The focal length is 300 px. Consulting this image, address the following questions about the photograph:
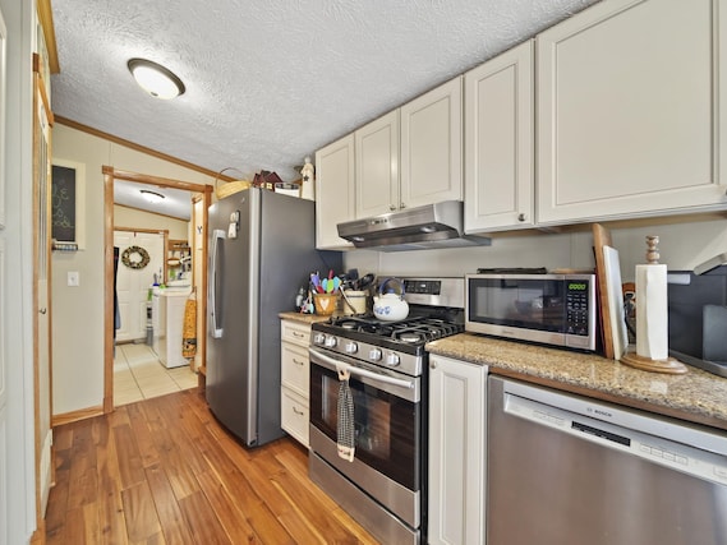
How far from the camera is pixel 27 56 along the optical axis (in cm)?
114

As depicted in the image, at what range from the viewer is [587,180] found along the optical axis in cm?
113

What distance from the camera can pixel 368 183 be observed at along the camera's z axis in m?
1.93

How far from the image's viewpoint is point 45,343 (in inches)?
63.9

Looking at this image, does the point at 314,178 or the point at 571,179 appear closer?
the point at 571,179

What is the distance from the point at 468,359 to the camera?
111 centimetres

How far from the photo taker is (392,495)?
1294mm

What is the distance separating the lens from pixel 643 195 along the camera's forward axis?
1.02 m

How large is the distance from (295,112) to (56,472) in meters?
2.67

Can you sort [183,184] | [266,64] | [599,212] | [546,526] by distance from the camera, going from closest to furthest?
[546,526] < [599,212] < [266,64] < [183,184]

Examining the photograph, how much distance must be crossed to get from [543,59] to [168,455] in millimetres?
3002

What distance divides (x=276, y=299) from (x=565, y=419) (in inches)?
68.8

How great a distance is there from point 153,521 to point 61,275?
2.12 m

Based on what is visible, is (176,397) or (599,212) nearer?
(599,212)

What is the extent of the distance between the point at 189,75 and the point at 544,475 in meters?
2.58

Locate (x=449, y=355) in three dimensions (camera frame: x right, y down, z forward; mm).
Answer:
(333, 323, 1162)

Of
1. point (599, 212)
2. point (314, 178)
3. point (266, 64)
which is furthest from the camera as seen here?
point (314, 178)

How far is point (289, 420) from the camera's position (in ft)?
6.74

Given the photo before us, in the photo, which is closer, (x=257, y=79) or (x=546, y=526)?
(x=546, y=526)

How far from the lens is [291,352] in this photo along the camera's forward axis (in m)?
2.04

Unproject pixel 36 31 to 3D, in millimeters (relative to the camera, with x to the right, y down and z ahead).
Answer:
(-1432, -1058, 1312)

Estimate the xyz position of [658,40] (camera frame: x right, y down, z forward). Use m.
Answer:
(0.97, -0.77, 0.98)

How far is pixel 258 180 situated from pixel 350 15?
1.47m
